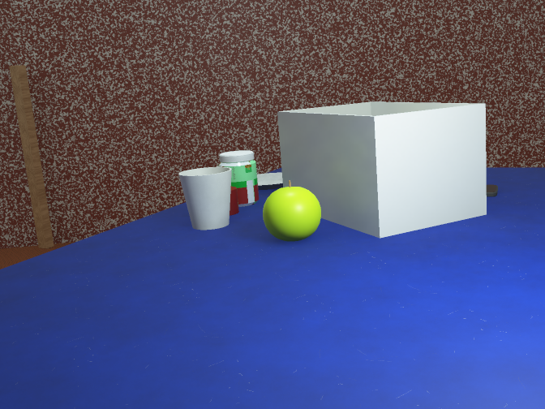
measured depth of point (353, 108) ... 45.9 inches
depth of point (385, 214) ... 34.4 inches
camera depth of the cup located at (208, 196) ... 38.9 inches
